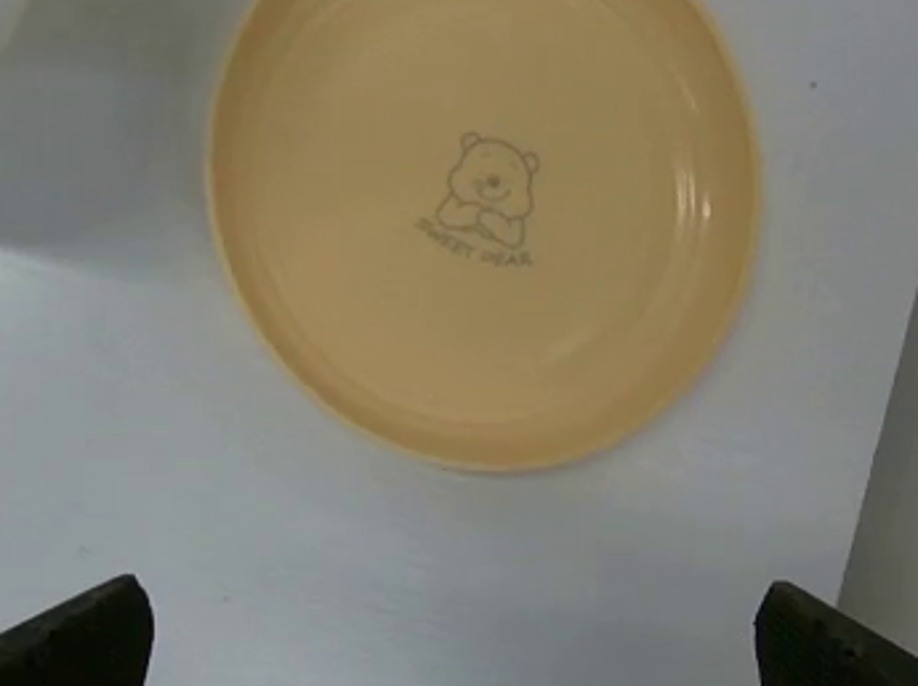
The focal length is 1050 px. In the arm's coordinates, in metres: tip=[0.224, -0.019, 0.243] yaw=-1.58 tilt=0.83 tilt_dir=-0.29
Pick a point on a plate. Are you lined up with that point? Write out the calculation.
Plate: at (482, 152)
Where the gripper would land, going straight down: (294, 465)
Gap right in the picture: about 0.068 m
Gap up in the picture: about 0.112 m
Picture right, in the arm's axes = (cos(yaw), sin(yaw)) = (cos(-1.58), sin(-1.58)) = (-0.009, -1.000)
Picture up, in the arm's axes = (-sin(yaw), cos(yaw)) = (1.000, -0.009)
Move = gap right * picture right + gap up * picture up = 0.068 * (-0.009, -1.000) + 0.112 * (1.000, -0.009) = (0.111, -0.069) m
Goal = tip + move = (0.224, -0.019) + (0.111, -0.069) = (0.335, -0.088) m
Distance to move = sqrt(0.111^2 + (-0.069)^2) = 0.131 m
Lined up (within 0.02 m)? 0.131 >= 0.02, so no
